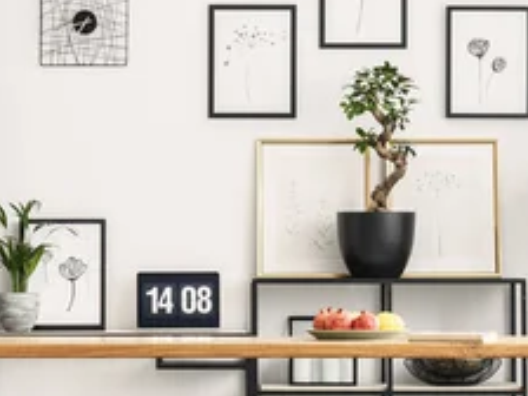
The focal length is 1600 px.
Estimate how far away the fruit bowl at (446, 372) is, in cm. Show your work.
Opposite edges: (404, 366), (500, 366)
Real size: about 37.2 cm
Size in pixels = 500 - 404 = 96 px
Depth = focal length * real size / size in pixels = 1600 * 37.2 / 96 = 620.0 cm
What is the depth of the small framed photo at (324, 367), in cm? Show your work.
Opposite edges: (310, 314), (310, 386)
Real size: about 28.0 cm
Size in pixels = 386 - 314 = 72 px
Depth = focal length * real size / size in pixels = 1600 * 28.0 / 72 = 622.2 cm
